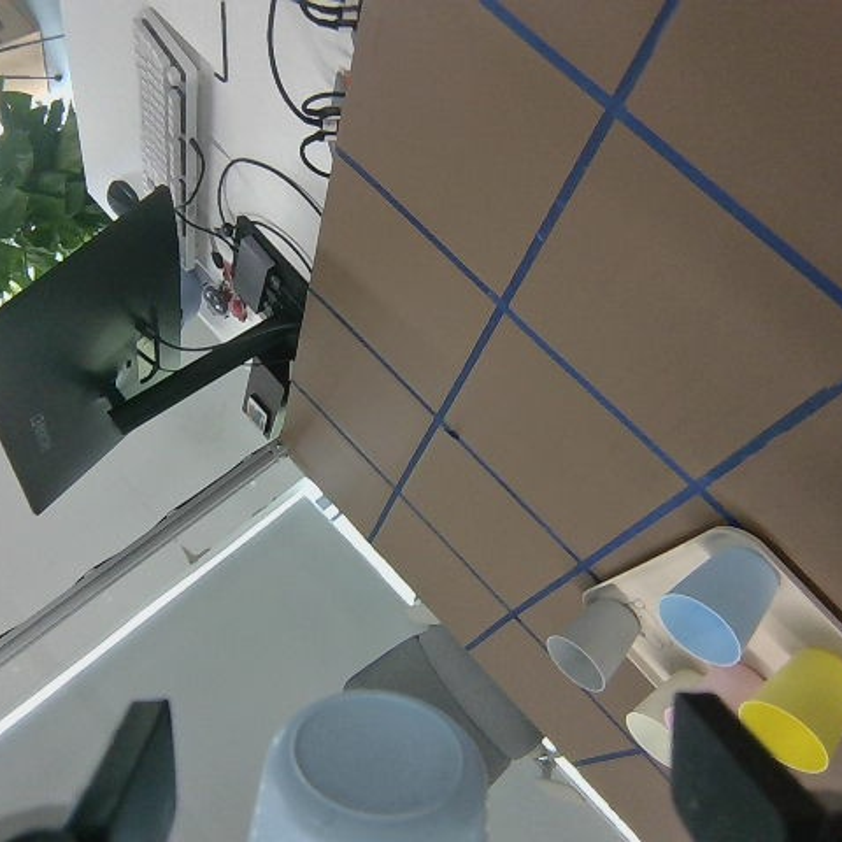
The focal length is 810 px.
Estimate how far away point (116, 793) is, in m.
0.115
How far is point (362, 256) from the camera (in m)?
0.901
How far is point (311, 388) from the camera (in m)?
1.206
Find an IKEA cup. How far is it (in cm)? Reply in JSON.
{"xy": [716, 606], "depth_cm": 66.0}
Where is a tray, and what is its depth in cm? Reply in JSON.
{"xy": [799, 621], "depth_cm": 70.8}
